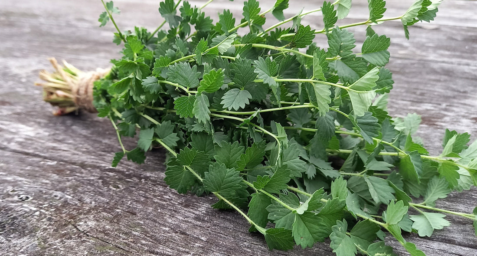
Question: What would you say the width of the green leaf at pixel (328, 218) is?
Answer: 1.6 centimetres

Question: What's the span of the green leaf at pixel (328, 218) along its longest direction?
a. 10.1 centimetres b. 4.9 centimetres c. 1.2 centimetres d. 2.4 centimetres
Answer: d

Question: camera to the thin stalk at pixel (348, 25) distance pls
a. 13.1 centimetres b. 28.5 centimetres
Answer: b

